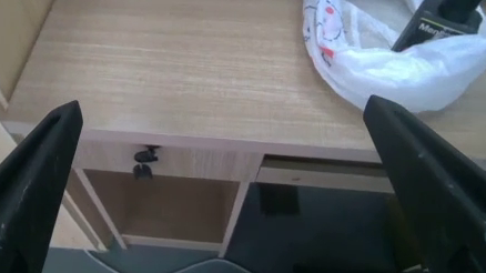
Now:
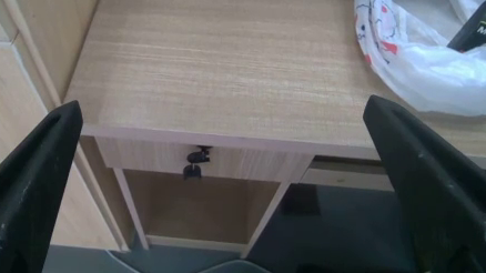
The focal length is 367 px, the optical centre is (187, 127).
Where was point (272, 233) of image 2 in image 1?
[250, 232]
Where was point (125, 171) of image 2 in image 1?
[86, 171]
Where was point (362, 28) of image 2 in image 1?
[307, 30]
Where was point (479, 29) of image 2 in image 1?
[421, 26]
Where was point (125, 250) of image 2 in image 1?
[103, 249]
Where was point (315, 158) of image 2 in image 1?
[265, 157]
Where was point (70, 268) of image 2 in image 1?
[47, 268]
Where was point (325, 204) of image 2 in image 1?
[305, 204]
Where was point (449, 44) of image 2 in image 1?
[397, 41]
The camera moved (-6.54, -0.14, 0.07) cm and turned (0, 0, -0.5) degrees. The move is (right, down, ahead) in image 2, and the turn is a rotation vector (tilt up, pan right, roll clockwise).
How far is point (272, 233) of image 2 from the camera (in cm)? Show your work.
Same point in image 1: (250, 232)
Lens distortion: small
With the camera's turn undone = (250, 232) rotated by (0, 0, 0.5) degrees = (249, 233)
Shift in x = 249 - 272 = -23 px
Pixels from centre = 249 - 187 = 62 px
Depth = (focal length * move right - pixels from centre * move ahead) / shift = (367 * (-6.54) - 62 * 0.07) / (-23) = (-2400.18 - 4.34) / (-23) = -2404.52 / (-23) = 104.5 cm
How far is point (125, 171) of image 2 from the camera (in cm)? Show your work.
Same point in image 1: (86, 171)
Lens distortion: small
With the camera's turn undone = (86, 171) rotated by (0, 0, 0.5) degrees = (86, 170)
Shift in x = 86 - 125 = -39 px
Pixels from centre = 86 - 187 = -101 px
Depth = (focal length * move right - pixels from centre * move ahead) / shift = (367 * (-6.54) - (-101) * 0.07) / (-39) = (-2400.18 - (-7.07)) / (-39) = -2393.11 / (-39) = 61.4 cm
